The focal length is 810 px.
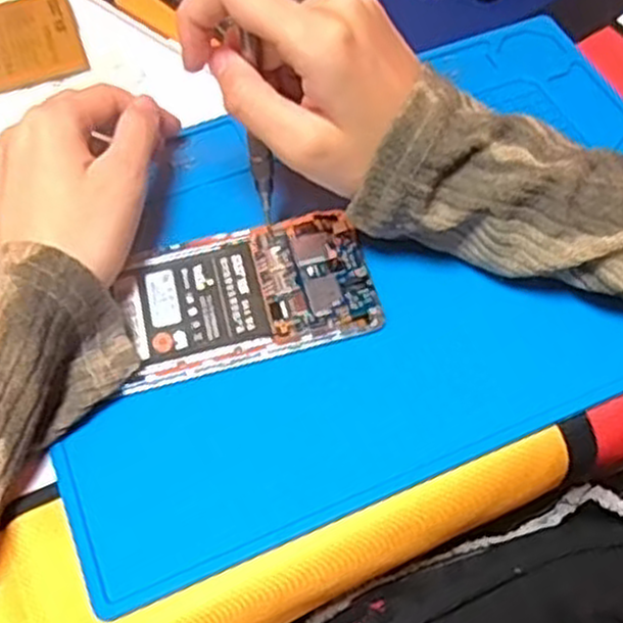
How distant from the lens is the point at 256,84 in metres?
0.32

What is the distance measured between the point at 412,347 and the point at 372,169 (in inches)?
3.09

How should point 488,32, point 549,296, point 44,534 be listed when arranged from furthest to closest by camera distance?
point 488,32 → point 549,296 → point 44,534

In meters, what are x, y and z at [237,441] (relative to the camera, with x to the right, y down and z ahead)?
(-0.030, 0.054, 0.336)

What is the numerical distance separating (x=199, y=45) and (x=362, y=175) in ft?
0.25

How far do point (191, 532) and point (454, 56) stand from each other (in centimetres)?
29.7

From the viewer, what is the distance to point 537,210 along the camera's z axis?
0.32m

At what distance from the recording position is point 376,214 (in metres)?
0.34

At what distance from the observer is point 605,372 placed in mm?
329

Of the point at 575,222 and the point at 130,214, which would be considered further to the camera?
the point at 130,214

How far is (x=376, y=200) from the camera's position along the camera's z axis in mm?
332

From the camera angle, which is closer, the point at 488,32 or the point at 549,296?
the point at 549,296

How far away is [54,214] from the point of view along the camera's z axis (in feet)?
1.12

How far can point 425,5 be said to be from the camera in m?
0.49

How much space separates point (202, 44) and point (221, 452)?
159 mm

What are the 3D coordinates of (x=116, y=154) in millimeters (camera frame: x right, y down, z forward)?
(-81, -65, 358)

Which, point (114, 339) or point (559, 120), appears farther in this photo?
point (559, 120)

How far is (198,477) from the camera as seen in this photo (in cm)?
32.9

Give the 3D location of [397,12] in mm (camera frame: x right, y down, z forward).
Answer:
(53, -178, 495)

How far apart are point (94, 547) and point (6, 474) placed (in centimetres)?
4.2

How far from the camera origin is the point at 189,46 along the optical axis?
0.32 meters

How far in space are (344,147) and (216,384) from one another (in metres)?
0.11

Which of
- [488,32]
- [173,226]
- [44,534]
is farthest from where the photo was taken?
[488,32]
